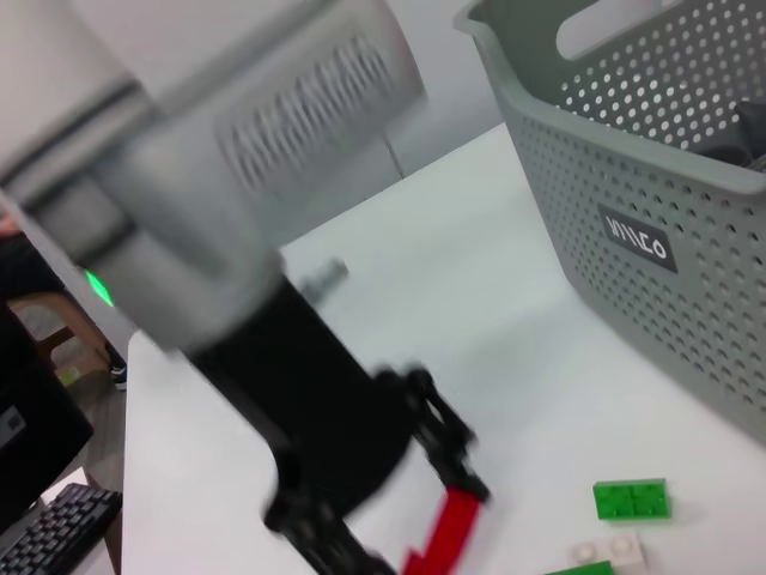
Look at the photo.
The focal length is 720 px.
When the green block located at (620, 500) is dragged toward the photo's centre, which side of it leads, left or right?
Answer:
left
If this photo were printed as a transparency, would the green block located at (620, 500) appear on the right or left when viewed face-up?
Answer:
right
